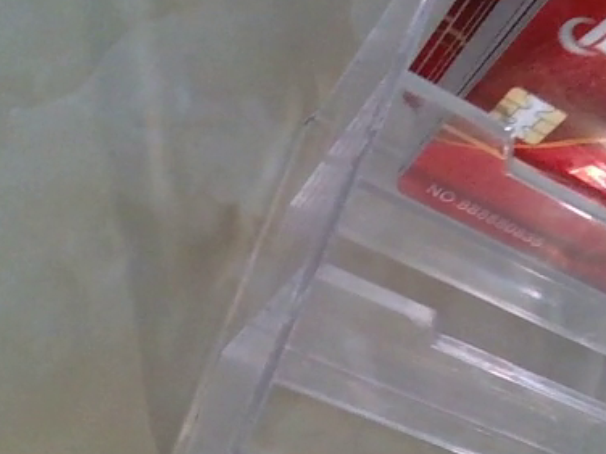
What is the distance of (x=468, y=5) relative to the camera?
0.116 meters

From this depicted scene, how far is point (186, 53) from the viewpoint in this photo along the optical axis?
15.5 centimetres

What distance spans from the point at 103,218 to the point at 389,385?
0.257 ft

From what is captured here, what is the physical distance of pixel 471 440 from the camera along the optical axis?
0.157 metres

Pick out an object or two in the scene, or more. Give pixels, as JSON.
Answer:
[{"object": "clear plastic stand", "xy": [455, 382]}]

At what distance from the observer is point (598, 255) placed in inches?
4.96

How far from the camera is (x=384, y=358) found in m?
0.155

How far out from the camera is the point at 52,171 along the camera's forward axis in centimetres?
14.2

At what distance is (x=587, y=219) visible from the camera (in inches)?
4.65

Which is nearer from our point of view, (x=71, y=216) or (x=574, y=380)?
(x=71, y=216)

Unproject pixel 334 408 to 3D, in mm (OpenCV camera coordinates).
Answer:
(8, 44, 149)

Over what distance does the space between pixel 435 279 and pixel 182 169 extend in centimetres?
6.8

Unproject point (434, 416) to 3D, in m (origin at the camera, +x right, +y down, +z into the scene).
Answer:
(0.033, 0.048, 0.156)

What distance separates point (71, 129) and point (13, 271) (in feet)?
0.111

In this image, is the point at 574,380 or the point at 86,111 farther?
the point at 574,380

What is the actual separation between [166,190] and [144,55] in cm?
3.2

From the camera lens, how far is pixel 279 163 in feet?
0.512
